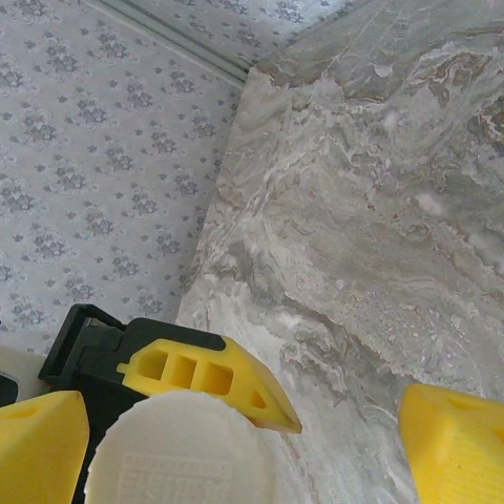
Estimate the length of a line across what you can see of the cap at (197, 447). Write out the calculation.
Physical size ≈ 4.0 cm
Edges: (98, 447), (269, 447)
Size in pixels = 269 - 98 = 171 px
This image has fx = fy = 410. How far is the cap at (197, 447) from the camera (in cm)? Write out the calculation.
Depth = focal length * physical size / size in pixels = 410 * 4.0 / 171 = 9.6 cm
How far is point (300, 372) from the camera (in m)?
0.425
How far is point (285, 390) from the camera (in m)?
0.437
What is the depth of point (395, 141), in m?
0.400
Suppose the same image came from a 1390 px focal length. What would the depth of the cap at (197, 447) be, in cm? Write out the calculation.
Depth = focal length * physical size / size in pixels = 1390 * 4.0 / 171 = 32.5 cm
